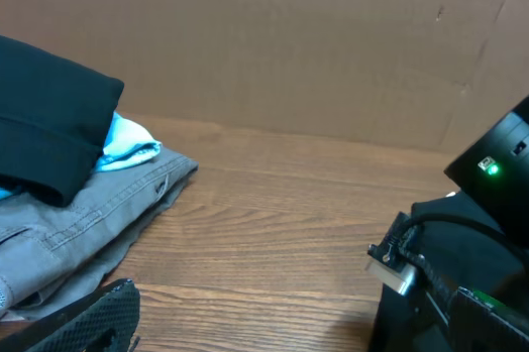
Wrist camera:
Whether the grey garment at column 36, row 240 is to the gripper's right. No
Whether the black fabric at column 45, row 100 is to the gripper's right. No
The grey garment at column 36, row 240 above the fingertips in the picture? Yes
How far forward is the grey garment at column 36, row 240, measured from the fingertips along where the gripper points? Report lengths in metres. 0.104 metres
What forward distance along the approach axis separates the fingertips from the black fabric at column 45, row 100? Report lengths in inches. 8.4 inches
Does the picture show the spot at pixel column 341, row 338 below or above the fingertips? Below
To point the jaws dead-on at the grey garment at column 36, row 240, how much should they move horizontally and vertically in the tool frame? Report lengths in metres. 0.171 metres left; 0.056 metres down
